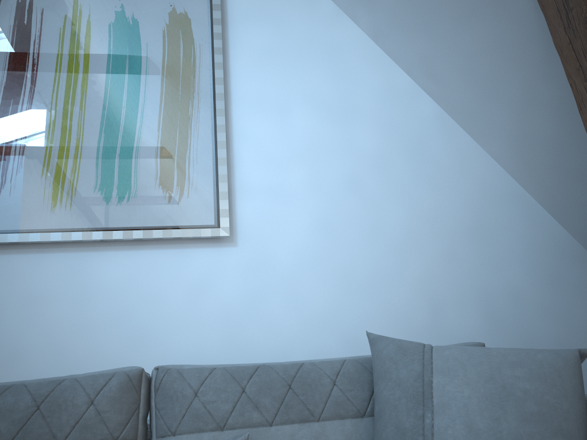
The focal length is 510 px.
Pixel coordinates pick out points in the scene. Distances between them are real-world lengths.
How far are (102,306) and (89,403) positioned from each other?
71 cm

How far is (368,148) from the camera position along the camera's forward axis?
2.22m

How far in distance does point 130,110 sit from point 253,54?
1.95ft

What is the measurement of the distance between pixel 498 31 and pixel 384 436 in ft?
4.81

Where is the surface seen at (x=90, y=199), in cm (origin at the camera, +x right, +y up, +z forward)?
(-77, 8, 192)

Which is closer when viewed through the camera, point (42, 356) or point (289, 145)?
point (42, 356)

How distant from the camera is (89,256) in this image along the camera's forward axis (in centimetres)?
190

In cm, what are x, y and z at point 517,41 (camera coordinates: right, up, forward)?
(80, 63, 181)

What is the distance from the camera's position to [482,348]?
1200 mm

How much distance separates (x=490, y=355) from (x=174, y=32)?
1.77 metres

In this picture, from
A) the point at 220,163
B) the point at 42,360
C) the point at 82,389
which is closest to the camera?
the point at 82,389

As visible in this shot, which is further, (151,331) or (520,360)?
(151,331)

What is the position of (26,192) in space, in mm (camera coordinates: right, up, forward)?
(-992, 101, 1890)

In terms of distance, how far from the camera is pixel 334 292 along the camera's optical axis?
202 centimetres

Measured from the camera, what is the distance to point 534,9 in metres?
1.68

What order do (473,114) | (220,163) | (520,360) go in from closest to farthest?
(520,360) < (220,163) < (473,114)

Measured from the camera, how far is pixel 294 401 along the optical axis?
127 cm

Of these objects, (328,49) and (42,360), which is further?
(328,49)

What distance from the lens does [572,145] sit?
6.37 ft

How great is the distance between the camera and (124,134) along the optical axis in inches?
79.2

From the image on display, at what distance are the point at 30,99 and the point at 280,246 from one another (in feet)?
3.71

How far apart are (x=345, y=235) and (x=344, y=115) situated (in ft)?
1.78

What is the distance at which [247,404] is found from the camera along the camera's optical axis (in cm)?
125
